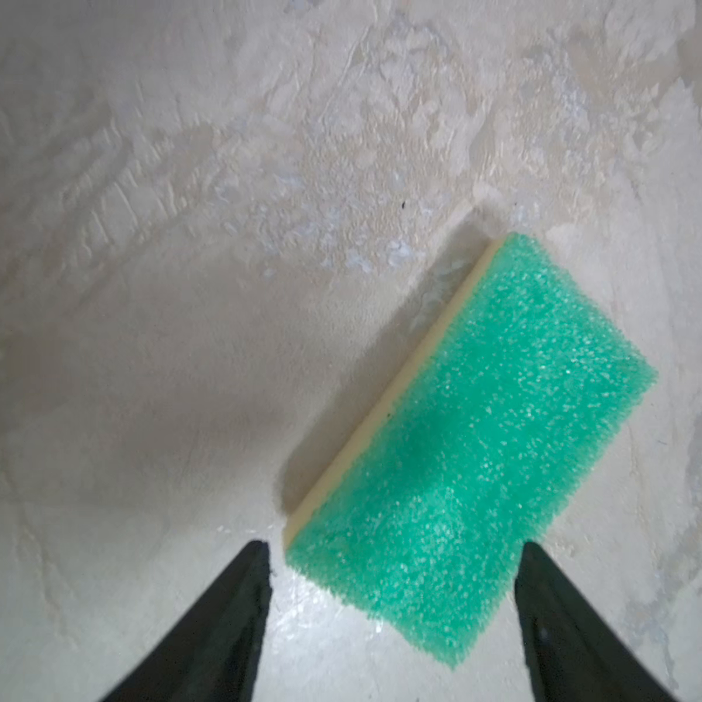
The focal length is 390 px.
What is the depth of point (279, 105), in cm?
11.8
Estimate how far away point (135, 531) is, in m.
0.117
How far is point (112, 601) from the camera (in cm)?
11.8
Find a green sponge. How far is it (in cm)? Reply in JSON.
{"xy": [488, 430], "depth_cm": 12.2}
